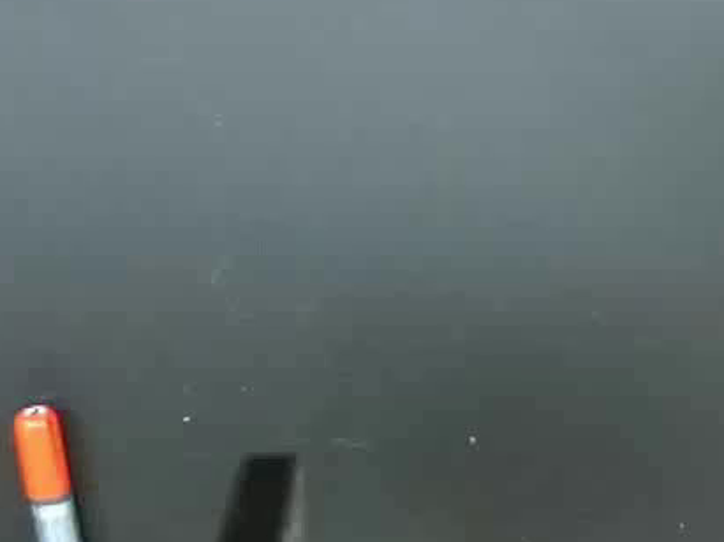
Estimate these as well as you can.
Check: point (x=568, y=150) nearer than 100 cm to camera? Yes
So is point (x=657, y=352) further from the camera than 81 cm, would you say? No
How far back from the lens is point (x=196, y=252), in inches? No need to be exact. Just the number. 21
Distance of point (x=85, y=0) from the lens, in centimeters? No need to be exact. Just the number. 50
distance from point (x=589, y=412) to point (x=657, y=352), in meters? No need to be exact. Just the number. 0.04
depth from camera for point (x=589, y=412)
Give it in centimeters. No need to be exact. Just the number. 54
